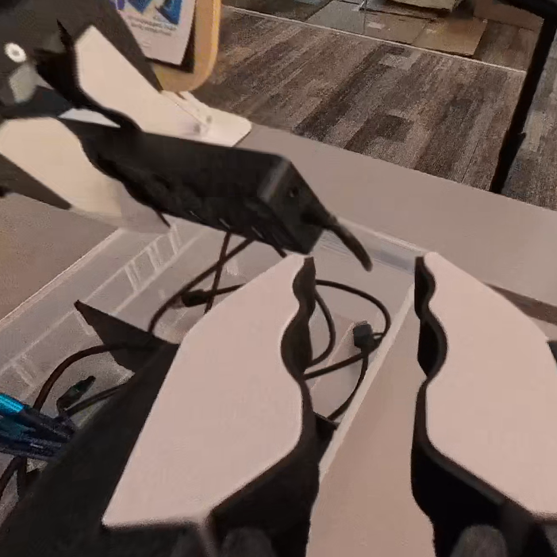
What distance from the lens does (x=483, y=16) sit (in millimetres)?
2894

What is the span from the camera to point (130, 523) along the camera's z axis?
0.221 ft

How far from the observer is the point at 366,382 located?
0.260 m

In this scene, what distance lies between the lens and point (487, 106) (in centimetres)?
211.3

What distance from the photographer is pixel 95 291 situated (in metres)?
0.355

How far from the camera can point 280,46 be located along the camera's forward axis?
2.638 meters

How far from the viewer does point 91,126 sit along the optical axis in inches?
10.42

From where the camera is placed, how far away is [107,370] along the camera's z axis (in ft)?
1.262

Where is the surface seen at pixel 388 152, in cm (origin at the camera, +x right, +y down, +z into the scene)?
(48.0, -52.3, 186.8)

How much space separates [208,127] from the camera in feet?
2.105
